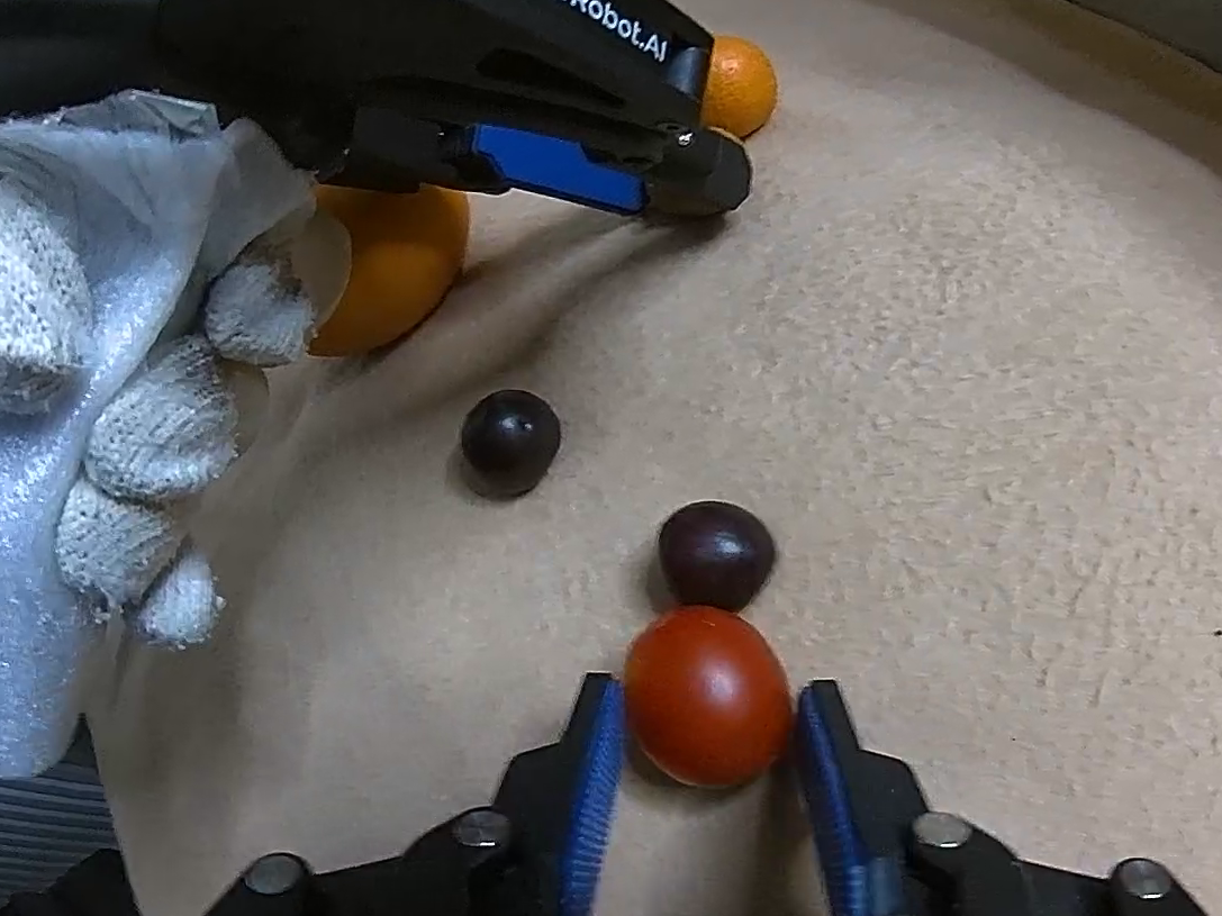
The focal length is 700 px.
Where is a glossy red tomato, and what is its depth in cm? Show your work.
Position in the image: (706, 688)
Edge pixels: (708, 607), (708, 786)
Size in the image = 786 - 607 = 179 px
Physical size ≈ 3.2 cm
Depth = focal length × physical size / size in the image = 700 × 3.2 / 179 = 12.5 cm
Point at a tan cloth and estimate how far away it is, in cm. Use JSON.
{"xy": [1180, 510], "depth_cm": 11.8}
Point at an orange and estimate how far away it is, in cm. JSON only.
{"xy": [406, 236], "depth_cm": 17.3}
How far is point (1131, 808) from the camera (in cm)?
10.4
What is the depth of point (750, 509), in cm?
14.7
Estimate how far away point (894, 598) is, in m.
0.13
